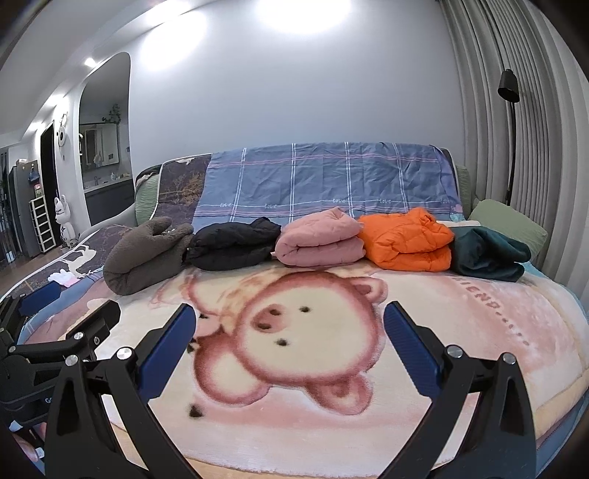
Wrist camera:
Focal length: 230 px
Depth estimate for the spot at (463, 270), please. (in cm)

Around 42.6 cm.

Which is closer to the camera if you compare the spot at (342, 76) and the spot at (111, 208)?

The spot at (342, 76).

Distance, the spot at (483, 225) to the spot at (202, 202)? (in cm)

Around 156.0 cm.

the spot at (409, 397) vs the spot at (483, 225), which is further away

The spot at (483, 225).

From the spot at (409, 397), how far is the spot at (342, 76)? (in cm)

Around 162.8 cm.

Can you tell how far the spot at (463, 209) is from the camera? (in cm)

Around 107.8 cm.

